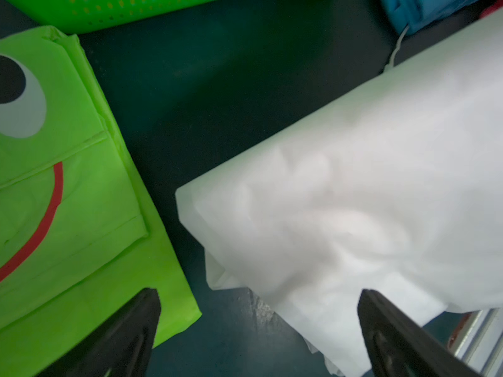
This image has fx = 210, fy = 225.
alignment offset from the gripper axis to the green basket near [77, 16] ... 12.8 cm to the left, 12.0 cm up
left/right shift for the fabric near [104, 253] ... 10.2 cm to the left
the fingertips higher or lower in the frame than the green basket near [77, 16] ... lower
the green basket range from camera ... 14.7 cm
